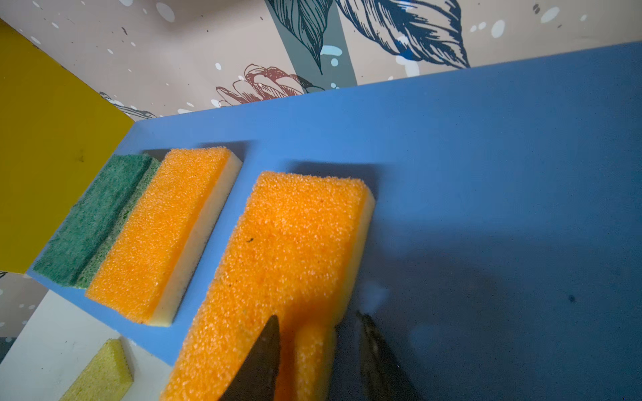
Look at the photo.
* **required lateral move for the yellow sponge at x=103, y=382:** left
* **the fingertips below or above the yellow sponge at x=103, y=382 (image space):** above
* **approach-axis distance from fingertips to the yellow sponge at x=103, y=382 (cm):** 10.3
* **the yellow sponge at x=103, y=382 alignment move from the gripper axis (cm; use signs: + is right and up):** [-28.2, -24.9]
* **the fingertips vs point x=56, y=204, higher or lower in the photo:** lower
